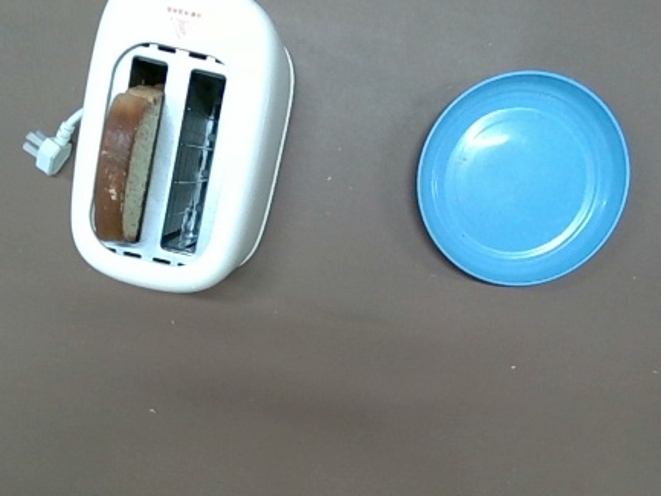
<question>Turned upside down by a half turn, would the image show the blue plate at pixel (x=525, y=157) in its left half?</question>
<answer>Yes.</answer>
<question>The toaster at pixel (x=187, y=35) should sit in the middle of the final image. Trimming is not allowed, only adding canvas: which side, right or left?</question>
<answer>Left.</answer>
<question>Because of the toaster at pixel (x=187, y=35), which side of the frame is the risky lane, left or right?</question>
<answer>Left.</answer>
